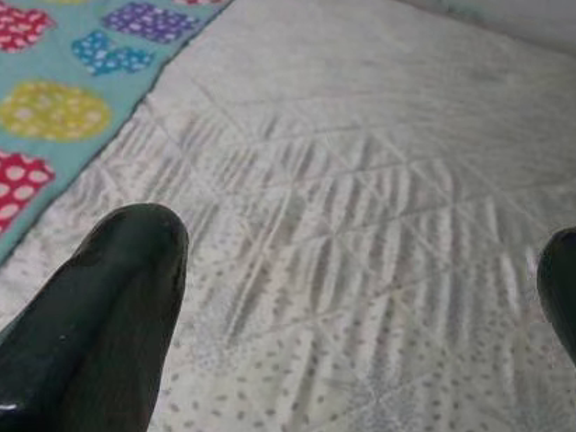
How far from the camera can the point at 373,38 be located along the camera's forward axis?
3.758 feet

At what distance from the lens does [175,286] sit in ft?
0.327

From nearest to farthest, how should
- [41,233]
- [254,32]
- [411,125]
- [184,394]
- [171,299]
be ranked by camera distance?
1. [171,299]
2. [184,394]
3. [41,233]
4. [411,125]
5. [254,32]

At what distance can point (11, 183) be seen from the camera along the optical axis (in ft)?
2.044

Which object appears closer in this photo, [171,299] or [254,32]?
[171,299]

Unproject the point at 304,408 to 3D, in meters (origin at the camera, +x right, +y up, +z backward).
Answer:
(0.015, -0.163, -0.484)

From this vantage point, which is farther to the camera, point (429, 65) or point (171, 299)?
point (429, 65)

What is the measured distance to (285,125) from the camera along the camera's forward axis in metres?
0.819

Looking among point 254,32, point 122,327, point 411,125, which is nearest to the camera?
point 122,327

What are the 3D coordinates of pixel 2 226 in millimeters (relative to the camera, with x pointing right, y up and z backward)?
(-277, -10, -577)

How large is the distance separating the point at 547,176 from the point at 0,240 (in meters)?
0.754

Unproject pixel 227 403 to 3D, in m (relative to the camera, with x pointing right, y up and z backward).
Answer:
(-0.049, -0.154, -0.478)

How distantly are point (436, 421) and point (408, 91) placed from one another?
25.20 inches

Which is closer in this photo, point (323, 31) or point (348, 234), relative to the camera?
point (348, 234)

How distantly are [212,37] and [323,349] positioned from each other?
0.647 metres

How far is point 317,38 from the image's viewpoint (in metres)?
1.076

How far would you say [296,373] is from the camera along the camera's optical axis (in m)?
0.509

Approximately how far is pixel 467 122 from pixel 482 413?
568mm

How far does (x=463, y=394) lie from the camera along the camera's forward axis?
52.4 cm

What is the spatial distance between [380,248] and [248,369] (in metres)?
0.229

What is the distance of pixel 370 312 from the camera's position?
58.0cm

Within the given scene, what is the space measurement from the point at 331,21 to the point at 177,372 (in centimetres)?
87.4

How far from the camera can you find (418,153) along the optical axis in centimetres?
83.6
